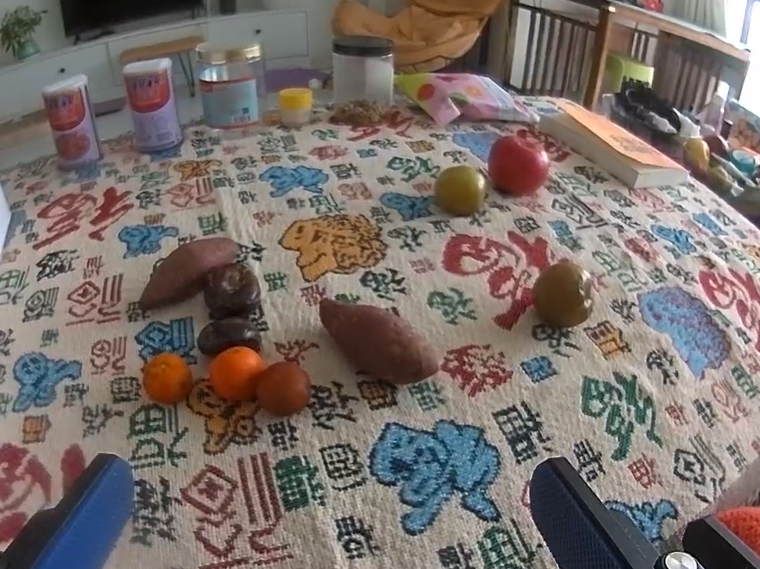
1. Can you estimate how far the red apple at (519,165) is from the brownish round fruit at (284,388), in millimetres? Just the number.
355
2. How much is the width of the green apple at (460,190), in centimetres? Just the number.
5
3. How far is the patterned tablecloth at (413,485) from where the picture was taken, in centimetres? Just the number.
25
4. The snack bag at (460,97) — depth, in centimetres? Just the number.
61
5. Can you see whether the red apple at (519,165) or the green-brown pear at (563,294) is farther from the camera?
red apple
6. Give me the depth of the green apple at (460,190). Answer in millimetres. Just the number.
432
